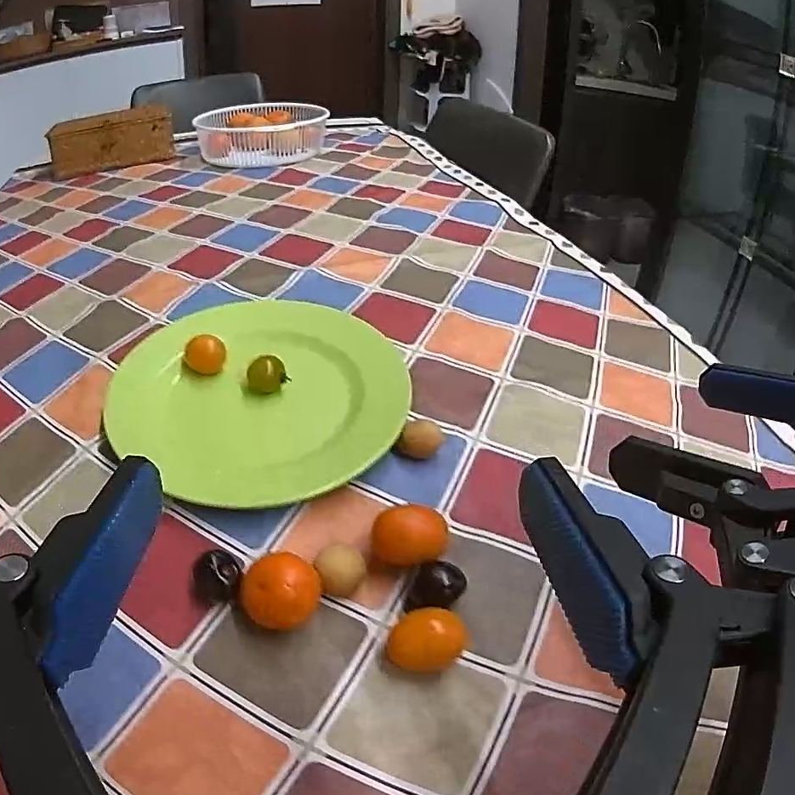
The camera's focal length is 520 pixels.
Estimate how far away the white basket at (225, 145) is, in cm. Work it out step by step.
Real size ≈ 23.2 cm
Opposite edges: (197, 139), (325, 130)
Size in pixels = √((325 − 197)² + (139 − 130)²) = 128 px
Depth = focal length × real size / size in pixels = 520 × 23.2 / 128 = 94.2 cm
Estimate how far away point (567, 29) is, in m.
1.663
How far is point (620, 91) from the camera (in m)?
1.955
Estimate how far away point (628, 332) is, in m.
0.458
